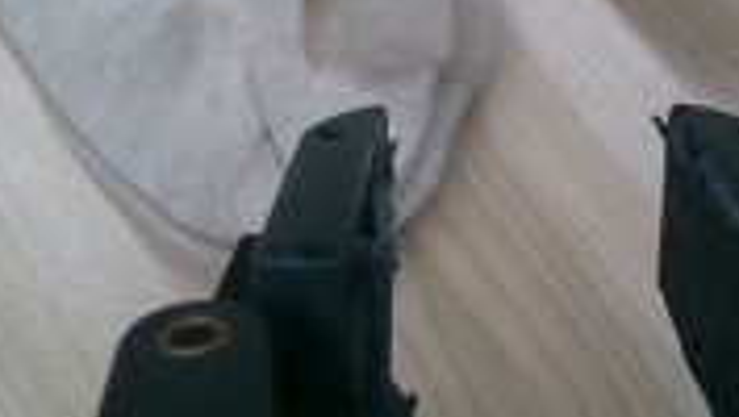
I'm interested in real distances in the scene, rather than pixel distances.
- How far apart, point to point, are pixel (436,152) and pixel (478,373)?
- 39 mm.
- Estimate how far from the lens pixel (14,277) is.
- 167 mm.
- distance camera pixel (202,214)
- 163 mm.
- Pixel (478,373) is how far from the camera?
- 154 mm.
